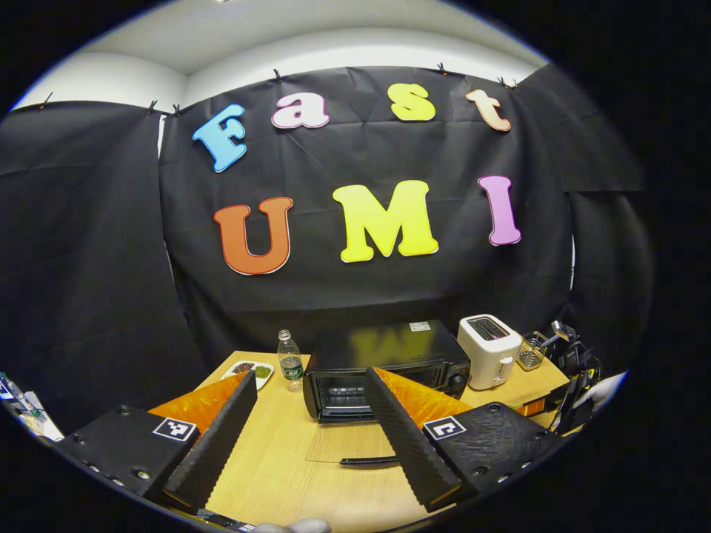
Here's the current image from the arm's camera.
Out of point [244, 164] and the oven at [386, 363], closest to the camera is the oven at [386, 363].
Along the camera's viewing axis, point [457, 389] is 37.2 centimetres out.
The depth of point [164, 353] is 60.6 centimetres.
Looking through the camera, point [350, 346] is about 47.7 centimetres away.
Point [124, 292] sits 49.9 centimetres from the camera.
